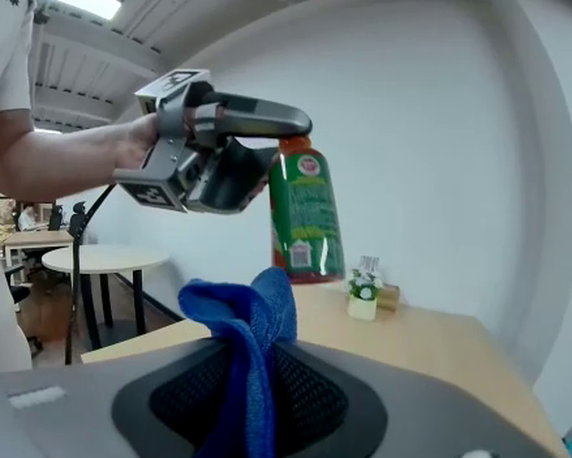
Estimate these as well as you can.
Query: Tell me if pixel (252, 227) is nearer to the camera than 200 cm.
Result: Yes
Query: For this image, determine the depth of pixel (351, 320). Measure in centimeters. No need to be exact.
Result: 66 cm
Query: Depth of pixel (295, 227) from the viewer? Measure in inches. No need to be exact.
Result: 5 in
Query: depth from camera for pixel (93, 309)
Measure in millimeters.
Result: 945 mm
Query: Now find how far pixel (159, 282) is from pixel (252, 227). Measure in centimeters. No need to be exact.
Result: 129 cm
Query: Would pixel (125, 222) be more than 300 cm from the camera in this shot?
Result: No
